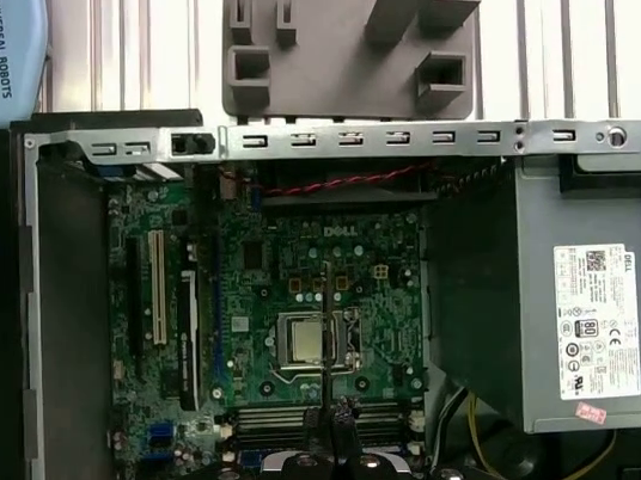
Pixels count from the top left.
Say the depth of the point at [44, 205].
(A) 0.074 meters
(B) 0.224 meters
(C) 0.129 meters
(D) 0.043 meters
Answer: B
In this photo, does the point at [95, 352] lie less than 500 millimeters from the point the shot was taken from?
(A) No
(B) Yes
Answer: B
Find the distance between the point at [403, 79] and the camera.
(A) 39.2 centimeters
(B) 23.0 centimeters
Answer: A
